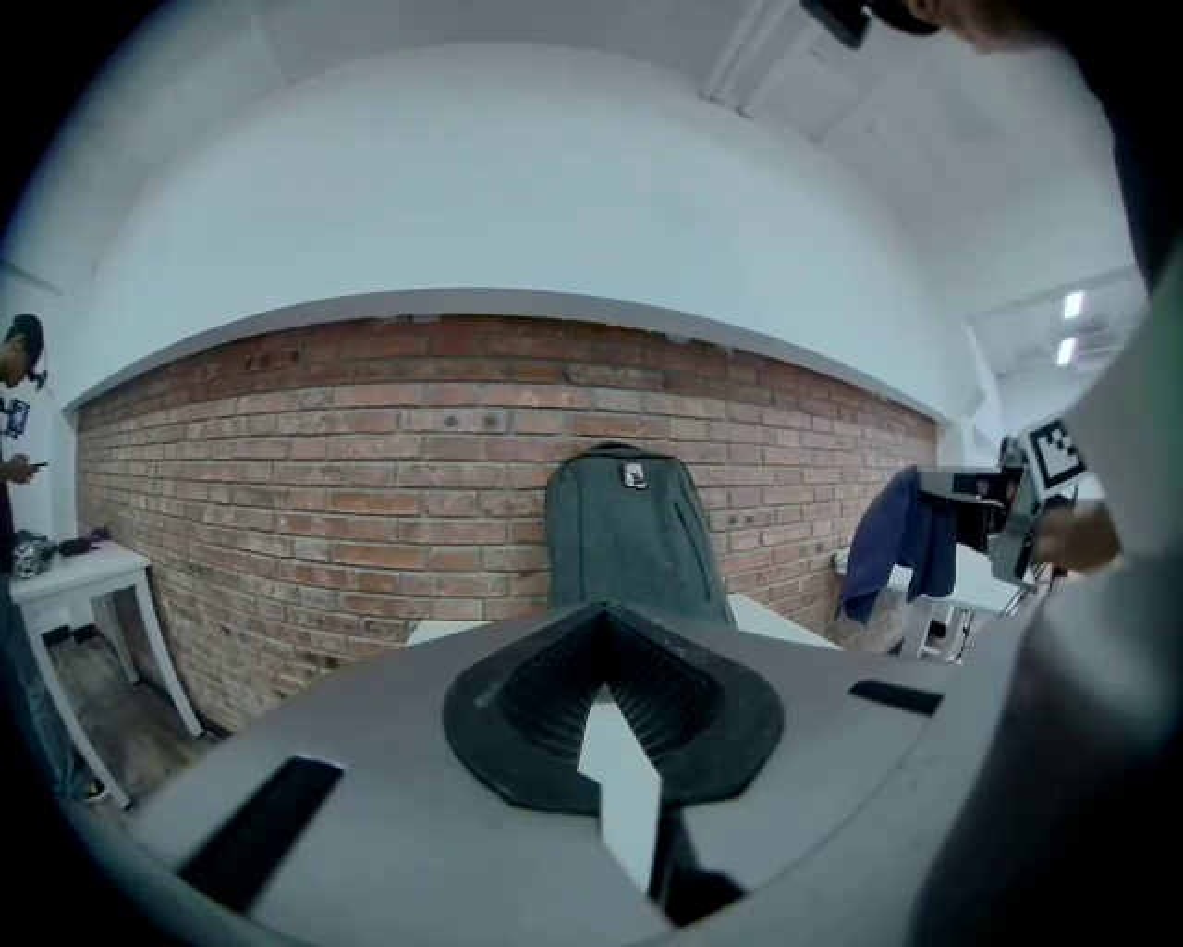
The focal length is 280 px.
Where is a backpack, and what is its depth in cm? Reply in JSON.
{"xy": [625, 520], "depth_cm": 43.0}
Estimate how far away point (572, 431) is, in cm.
60.3
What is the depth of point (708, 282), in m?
0.517
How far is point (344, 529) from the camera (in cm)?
48.7
